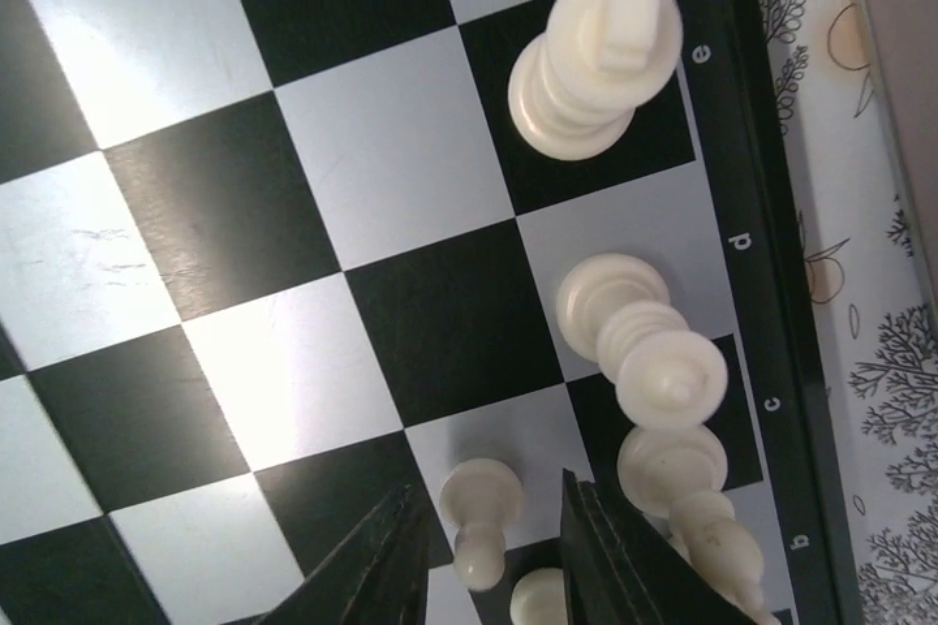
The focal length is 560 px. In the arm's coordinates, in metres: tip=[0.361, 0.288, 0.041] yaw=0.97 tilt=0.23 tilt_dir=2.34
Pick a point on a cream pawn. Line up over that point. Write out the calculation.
Cream pawn: at (478, 529)
Where the gripper would land: (505, 500)
Gap right in the image ≈ -0.006 m
Gap up in the image ≈ -0.003 m
Image right, in the arm's axes = (cos(yaw), sin(yaw)) = (cos(0.97), sin(0.97)) = (0.565, 0.825)
Image up, in the arm's axes = (-sin(yaw), cos(yaw)) = (-0.825, 0.565)
Move = gap right · image right + gap up · image up = -0.006 · (0.565, 0.825) + (-0.003) · (-0.825, 0.565) = (-0.001, -0.007) m
New position = tip + move = (0.361, 0.288) + (-0.001, -0.007) = (0.360, 0.281) m
Distance to move = √((-0.001)² + (-0.007)²) = 0.007 m
Lined up already (within 0.02 m)? 0.007 < 0.02, so yes
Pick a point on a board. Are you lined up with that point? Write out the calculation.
Board: at (266, 371)
Where the gripper would land: (505, 500)
Gap right in the image ≈ -0.044 m
Gap up in the image ≈ 0.022 m
Image right, in the arm's axes = (cos(yaw), sin(yaw)) = (cos(0.97), sin(0.97)) = (0.565, 0.825)
Image up, in the arm's axes = (-sin(yaw), cos(yaw)) = (-0.825, 0.565)
Move = gap right · image right + gap up · image up = -0.044 · (0.565, 0.825) + 0.022 · (-0.825, 0.565) = (-0.043, -0.024) m
New position = tip + move = (0.361, 0.288) + (-0.043, -0.024) = (0.318, 0.264) m
Distance to move = √((-0.043)² + (-0.024)²) = 0.049 m
Lined up (within 0.02 m)? 0.049 ≥ 0.02, so no
